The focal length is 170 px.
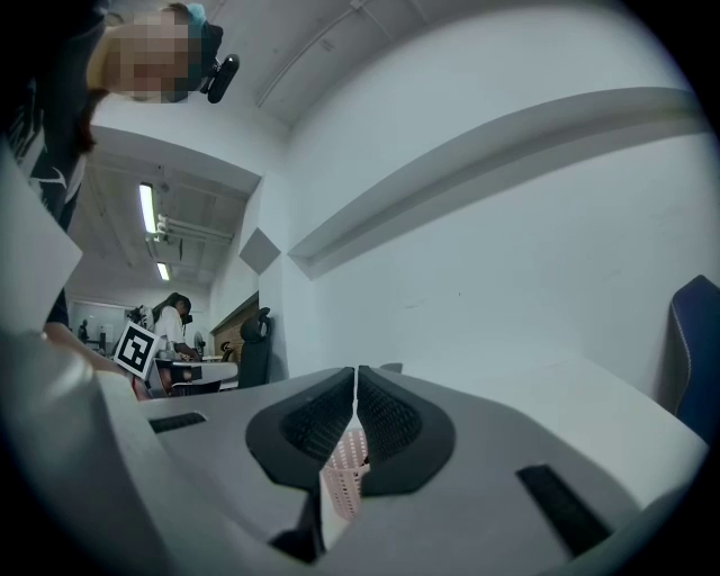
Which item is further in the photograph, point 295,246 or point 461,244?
point 295,246

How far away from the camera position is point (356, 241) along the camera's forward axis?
2.800 feet

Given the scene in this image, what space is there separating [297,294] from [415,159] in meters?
0.88

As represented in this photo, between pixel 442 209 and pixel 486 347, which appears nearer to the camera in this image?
pixel 486 347

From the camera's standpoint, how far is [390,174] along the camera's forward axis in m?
0.56

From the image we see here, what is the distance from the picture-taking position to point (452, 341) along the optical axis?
0.52 metres

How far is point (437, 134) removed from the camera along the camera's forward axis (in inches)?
17.37

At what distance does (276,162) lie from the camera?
125.4 cm

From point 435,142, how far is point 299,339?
106.0 centimetres

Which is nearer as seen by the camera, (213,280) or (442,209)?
(442,209)

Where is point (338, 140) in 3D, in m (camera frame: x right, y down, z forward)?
(-0.127, -0.851, 0.817)

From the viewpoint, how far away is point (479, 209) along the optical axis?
1.636ft

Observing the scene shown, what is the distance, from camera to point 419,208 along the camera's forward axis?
2.134 feet

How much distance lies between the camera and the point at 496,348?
0.43 m

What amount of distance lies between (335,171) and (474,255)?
2.464 ft

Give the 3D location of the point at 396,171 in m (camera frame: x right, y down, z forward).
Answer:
(0.134, -0.410, 0.542)

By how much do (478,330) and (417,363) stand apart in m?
0.25

